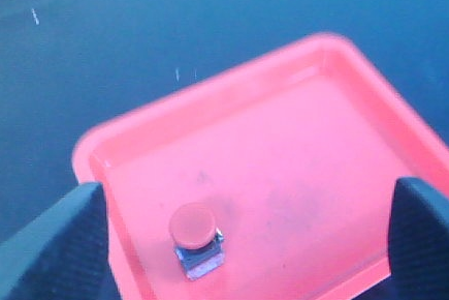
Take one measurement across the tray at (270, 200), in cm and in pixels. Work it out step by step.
Actual span: about 32.9 cm
Edge pixels: (111, 268), (433, 132)
Apparent span = sqrt((433 - 111)^2 + (268 - 132)^2) = 350 px
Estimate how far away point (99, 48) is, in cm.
64.1
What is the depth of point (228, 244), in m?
0.471
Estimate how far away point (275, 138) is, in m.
0.549
